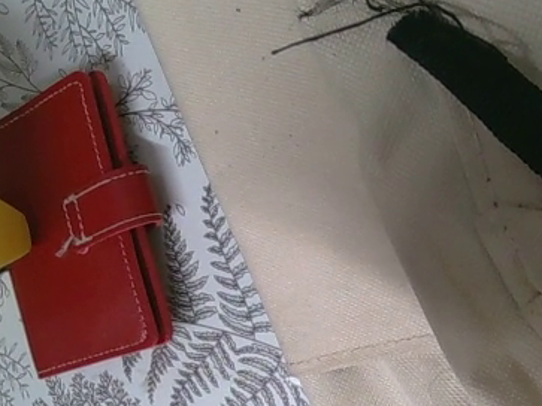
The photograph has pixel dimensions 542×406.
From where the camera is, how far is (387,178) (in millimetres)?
125

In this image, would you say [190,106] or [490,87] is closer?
[490,87]

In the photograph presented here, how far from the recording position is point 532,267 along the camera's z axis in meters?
0.11

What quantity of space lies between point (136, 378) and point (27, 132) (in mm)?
106

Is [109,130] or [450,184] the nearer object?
[450,184]

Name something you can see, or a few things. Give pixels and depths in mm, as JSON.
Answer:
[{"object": "black strap", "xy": [503, 103], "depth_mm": 97}]

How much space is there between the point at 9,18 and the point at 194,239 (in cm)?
13.3

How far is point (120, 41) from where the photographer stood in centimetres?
22.7

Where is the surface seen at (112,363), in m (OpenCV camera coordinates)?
(-0.064, 0.065, 0.231)

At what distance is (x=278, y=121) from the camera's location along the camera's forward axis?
0.15m

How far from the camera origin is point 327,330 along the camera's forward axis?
154 mm

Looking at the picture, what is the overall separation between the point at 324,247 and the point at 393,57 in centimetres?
5.2

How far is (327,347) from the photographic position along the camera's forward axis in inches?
6.10

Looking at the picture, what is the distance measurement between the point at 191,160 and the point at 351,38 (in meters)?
0.10

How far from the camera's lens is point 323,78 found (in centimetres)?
13.9

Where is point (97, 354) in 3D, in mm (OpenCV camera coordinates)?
(-65, 57, 215)

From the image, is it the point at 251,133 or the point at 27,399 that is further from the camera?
the point at 27,399

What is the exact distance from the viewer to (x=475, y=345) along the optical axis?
117 mm
